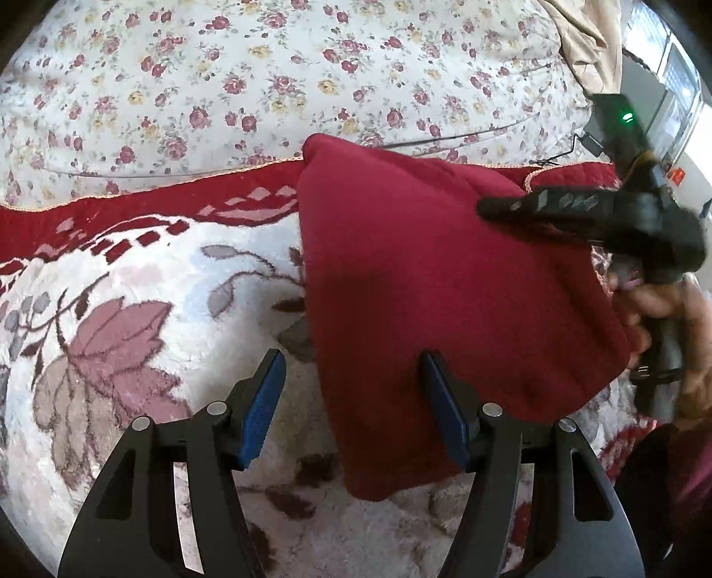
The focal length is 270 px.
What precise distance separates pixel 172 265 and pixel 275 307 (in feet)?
0.306

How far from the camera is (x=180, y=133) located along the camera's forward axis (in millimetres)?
244

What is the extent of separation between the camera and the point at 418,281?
0.131 meters

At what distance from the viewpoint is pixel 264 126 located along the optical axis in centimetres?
27.9

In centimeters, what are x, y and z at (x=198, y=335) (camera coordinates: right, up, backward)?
(-9.1, -2.6, -14.2)

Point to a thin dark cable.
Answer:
[572,146]

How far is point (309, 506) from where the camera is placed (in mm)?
96

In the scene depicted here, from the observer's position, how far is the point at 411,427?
0.102 m

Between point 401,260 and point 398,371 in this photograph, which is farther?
point 401,260

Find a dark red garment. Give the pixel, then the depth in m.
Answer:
(445,276), 0.134 m

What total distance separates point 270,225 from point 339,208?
0.087 m

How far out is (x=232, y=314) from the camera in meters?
0.157

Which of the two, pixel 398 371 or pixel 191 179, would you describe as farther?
pixel 191 179

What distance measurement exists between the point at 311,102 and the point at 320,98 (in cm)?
1.2

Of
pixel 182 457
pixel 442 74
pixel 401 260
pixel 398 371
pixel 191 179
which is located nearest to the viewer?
pixel 182 457

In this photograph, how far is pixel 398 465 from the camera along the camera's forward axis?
0.097 metres

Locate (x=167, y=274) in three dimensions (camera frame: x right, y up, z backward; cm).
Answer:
(-13.5, 1.3, -16.8)

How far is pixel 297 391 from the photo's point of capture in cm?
13.3

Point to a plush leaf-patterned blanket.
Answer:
(133,311)

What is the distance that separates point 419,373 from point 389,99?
356 millimetres
